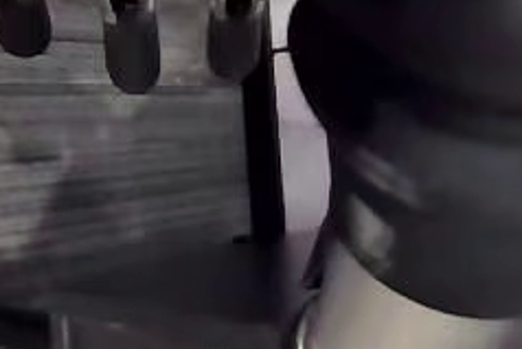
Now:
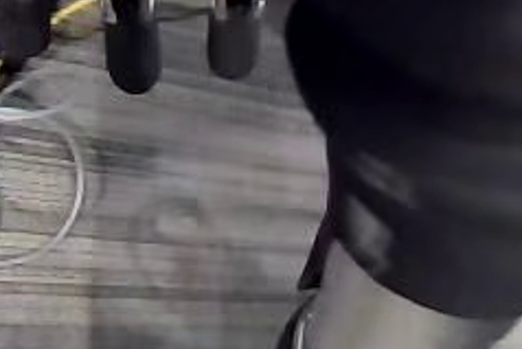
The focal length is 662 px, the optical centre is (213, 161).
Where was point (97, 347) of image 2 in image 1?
out of view
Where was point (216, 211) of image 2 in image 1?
out of view
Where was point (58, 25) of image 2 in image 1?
out of view
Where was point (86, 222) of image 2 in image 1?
out of view
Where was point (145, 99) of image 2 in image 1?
out of view
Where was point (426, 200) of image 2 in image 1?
on the gripper
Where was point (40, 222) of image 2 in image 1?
out of view
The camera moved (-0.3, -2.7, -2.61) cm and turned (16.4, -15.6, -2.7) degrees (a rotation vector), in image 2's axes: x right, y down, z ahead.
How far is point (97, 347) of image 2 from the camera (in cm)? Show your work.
Same point in image 1: out of view, so can't triangulate
Depth by eye ≈ 61.8 cm
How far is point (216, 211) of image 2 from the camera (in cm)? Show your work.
Same point in image 1: out of view, so can't triangulate
Depth by eye ≈ 71.2 cm
